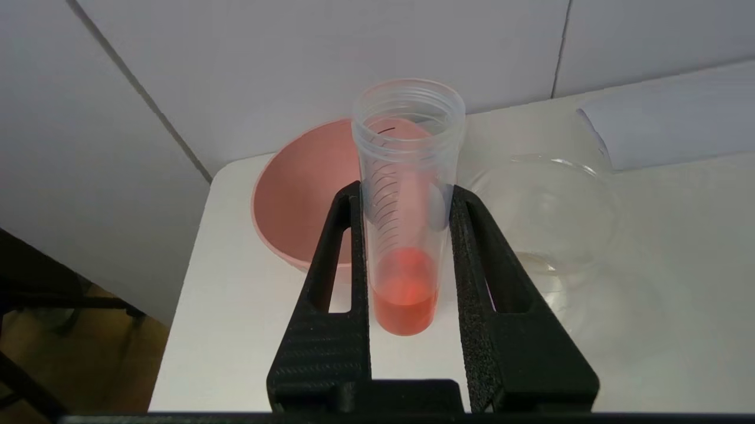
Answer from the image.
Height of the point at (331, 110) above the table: 0.044 m
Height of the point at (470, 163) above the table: 0.000 m
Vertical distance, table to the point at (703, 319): 0.000 m
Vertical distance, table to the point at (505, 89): 0.020 m
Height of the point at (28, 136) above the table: 0.086 m
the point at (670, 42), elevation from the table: 0.035 m
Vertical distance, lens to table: 0.285 m
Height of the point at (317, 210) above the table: 0.024 m
